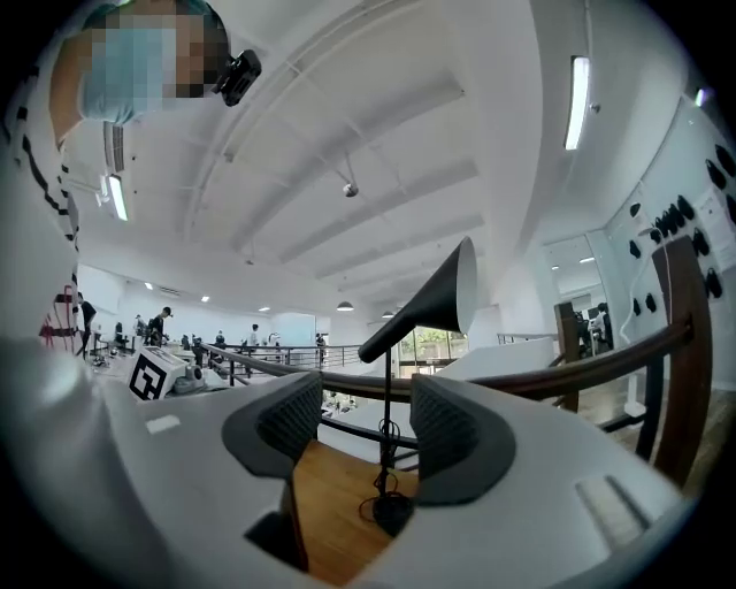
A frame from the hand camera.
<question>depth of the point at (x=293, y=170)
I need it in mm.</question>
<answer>2333 mm</answer>
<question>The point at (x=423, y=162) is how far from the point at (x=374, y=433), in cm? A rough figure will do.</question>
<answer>330 cm</answer>
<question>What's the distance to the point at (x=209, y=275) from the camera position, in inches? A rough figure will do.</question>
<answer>136 in</answer>
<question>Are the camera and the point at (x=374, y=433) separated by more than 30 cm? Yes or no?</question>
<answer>Yes</answer>
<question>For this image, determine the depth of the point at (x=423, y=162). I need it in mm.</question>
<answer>2371 mm</answer>
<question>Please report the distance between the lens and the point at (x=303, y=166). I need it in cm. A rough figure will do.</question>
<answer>228 cm</answer>
